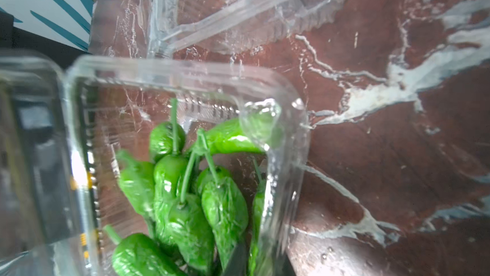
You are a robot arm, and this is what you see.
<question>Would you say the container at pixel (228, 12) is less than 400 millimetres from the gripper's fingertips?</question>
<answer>Yes</answer>
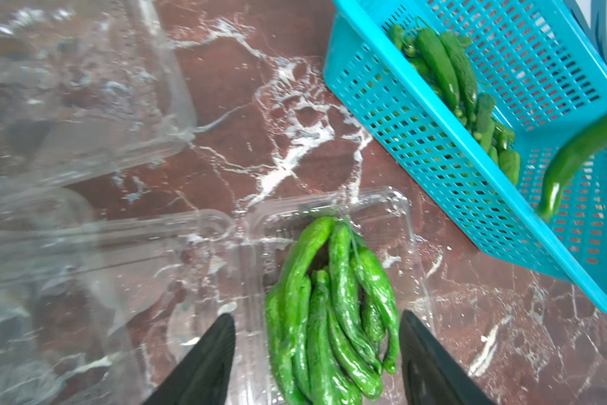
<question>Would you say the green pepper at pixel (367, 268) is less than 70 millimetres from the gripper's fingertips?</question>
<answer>No</answer>
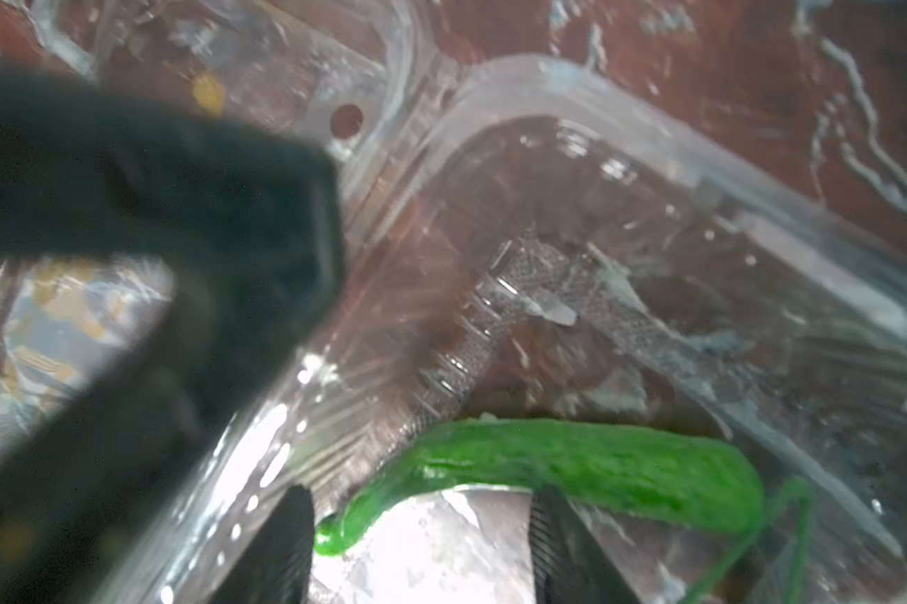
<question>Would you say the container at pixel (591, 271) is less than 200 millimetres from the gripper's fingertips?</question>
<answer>Yes</answer>
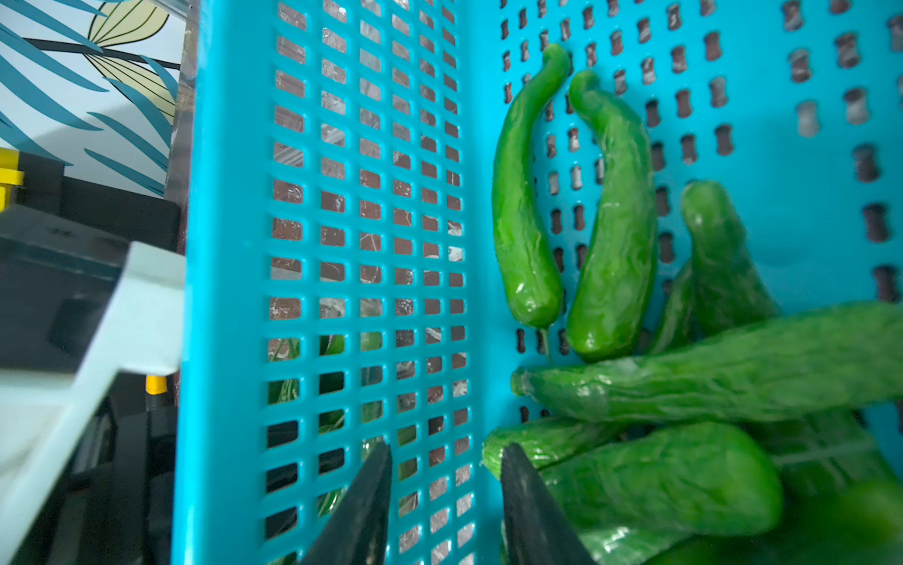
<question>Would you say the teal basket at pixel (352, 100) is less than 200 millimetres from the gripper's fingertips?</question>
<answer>Yes</answer>
